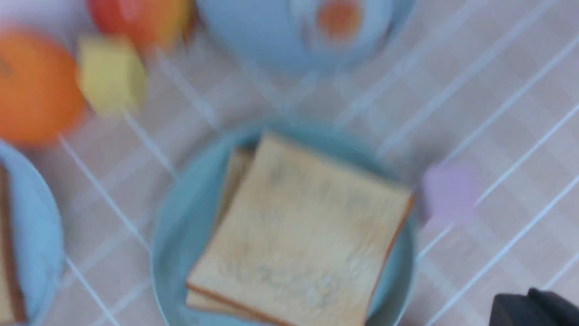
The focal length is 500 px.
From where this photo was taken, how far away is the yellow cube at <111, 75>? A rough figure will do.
approx. 351 millimetres

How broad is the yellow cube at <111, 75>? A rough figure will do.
approx. 47 millimetres

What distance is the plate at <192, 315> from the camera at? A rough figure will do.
approx. 333 millimetres

